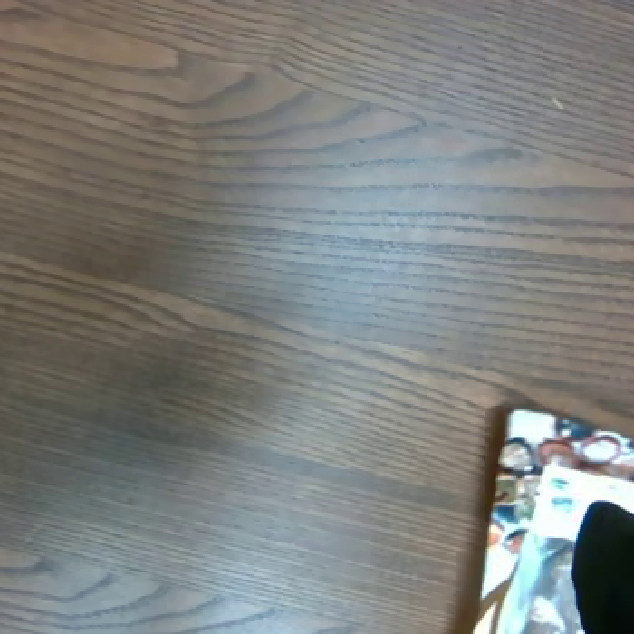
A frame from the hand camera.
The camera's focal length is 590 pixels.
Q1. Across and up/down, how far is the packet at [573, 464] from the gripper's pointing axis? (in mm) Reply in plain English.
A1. It's 181 mm to the right and 145 mm down in the gripper's frame.

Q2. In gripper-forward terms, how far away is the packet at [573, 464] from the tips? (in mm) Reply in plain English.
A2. Close to 196 mm.

